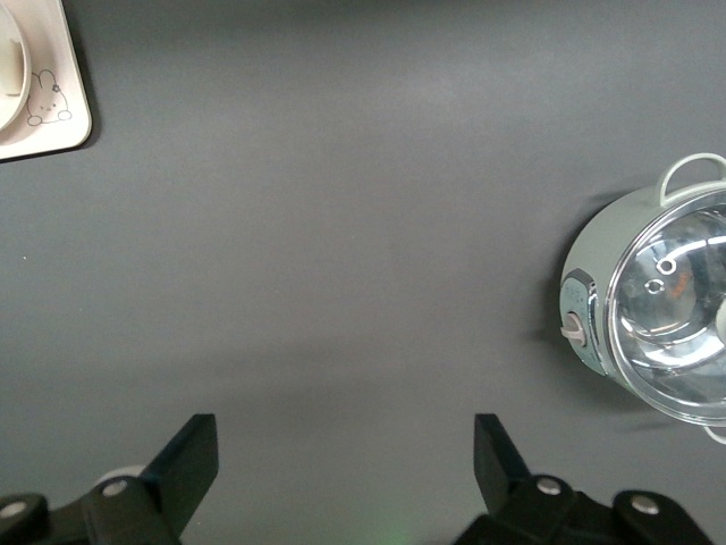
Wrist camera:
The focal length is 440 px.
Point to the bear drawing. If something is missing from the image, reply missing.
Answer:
<42, 100>
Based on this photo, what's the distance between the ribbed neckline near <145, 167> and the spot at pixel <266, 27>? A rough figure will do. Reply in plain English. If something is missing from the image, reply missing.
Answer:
missing
